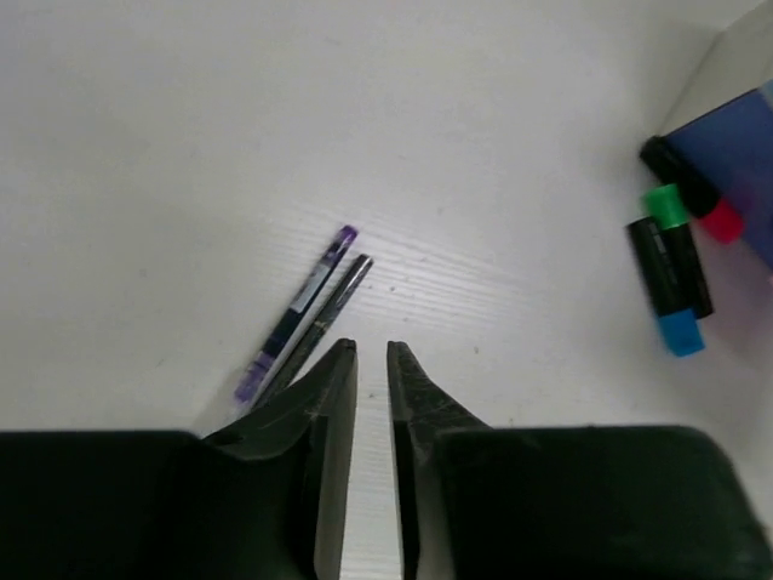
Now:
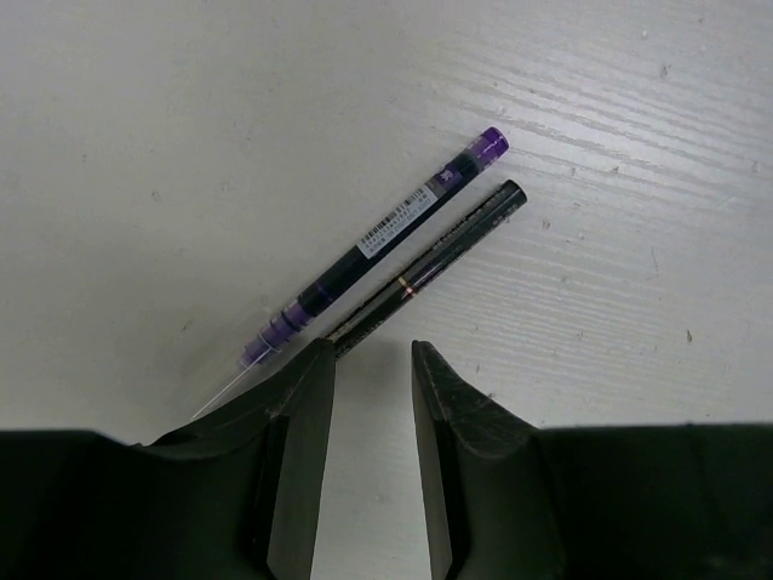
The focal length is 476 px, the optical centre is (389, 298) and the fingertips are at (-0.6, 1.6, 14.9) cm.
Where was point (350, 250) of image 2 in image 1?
[286, 312]
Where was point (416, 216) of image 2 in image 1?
[320, 282]
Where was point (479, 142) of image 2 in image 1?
[342, 234]
